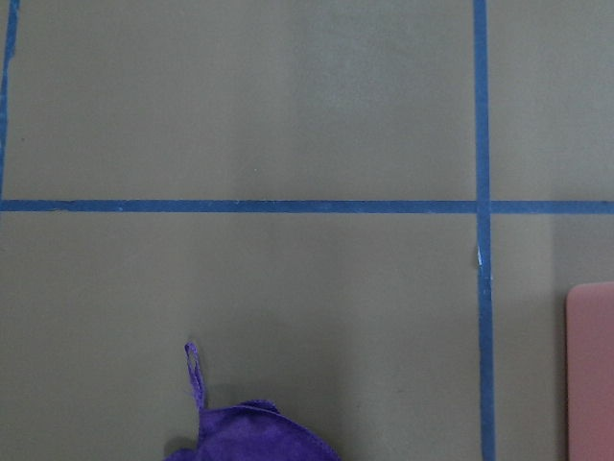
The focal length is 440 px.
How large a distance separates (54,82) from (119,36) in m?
0.069

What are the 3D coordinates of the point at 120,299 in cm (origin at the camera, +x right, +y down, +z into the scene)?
(-15.2, 5.7, 36.0)

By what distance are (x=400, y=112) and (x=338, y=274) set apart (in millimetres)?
136

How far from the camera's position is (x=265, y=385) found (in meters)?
0.343

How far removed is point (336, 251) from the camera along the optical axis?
0.346 meters

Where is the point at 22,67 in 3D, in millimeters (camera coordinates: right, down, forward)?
(-249, -141, 385)

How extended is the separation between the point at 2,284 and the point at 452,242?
369 mm

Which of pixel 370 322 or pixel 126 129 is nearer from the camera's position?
pixel 370 322

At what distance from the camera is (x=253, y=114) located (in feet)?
1.186

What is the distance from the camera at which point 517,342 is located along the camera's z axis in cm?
32.7

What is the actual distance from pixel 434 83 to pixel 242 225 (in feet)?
0.619

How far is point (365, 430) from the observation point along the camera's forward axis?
0.333 metres

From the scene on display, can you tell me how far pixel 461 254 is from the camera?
0.336m

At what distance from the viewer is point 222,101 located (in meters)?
0.365

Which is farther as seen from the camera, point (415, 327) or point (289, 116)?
point (289, 116)

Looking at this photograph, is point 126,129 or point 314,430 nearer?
point 314,430

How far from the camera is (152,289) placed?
1.174 ft

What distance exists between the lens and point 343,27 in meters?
0.360

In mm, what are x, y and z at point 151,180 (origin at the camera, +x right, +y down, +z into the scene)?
(-129, -40, 365)

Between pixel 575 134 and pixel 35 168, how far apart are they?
1.430 feet

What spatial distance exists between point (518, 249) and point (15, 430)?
1.389ft
